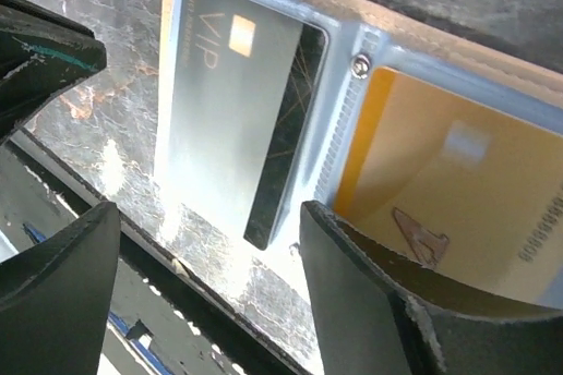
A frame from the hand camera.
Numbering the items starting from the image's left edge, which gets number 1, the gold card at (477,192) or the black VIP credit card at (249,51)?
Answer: The black VIP credit card
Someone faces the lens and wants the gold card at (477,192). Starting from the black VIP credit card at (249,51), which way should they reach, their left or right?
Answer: Left
